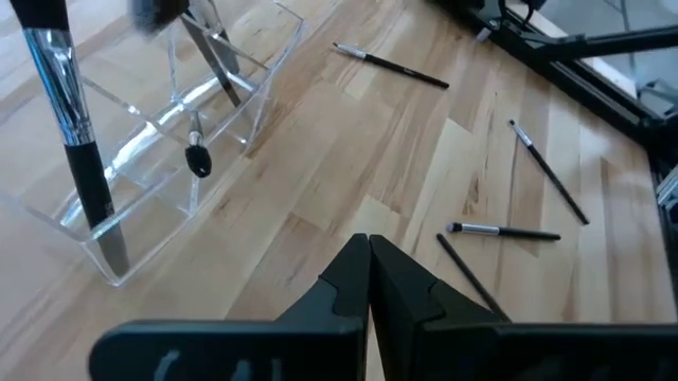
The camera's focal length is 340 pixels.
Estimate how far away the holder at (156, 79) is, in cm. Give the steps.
Real size ≈ 14.1 cm
Edge pixels: (77, 49), (225, 177)
Size in pixels = √((225 - 77)² + (177 - 49)²) = 196 px
Distance = focal length · real size / size in pixels = 340 · 14.1 / 196 = 24.5 cm
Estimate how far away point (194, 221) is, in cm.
21.9
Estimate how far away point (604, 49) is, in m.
0.433
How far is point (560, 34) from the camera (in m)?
0.532
